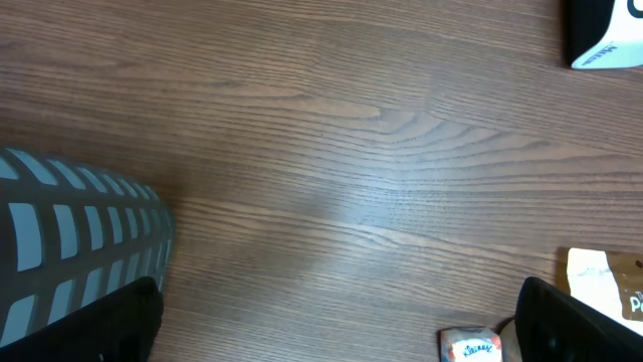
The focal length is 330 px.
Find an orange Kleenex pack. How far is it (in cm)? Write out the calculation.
Position in the image: (470, 346)
Opposite edges: (438, 344), (501, 344)
Apparent size = 501 - 438 = 63 px
Actual size ≈ 5.8 cm
Depth = focal length × actual size / apparent size = 330 × 5.8 / 63 = 30.4 cm
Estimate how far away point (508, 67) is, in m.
0.35
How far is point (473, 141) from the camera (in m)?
0.34
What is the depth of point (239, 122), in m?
0.34
